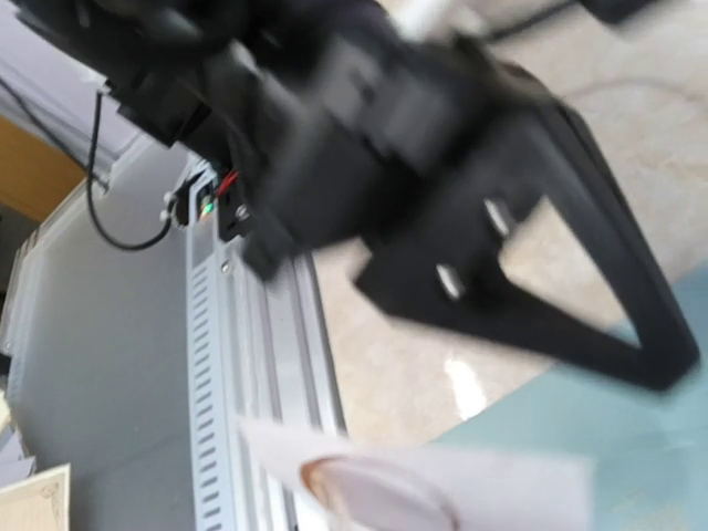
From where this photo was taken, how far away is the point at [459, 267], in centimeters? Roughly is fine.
Depth: 13 centimeters.
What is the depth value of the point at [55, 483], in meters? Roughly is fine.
Maybe 0.45 meters.
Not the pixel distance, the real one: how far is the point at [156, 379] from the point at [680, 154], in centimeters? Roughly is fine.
The distance is about 41 centimeters.
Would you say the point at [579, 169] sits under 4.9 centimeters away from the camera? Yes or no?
no
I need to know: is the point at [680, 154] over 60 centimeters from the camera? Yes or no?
no
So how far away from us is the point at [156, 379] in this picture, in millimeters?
I'd estimate 457 millimeters.
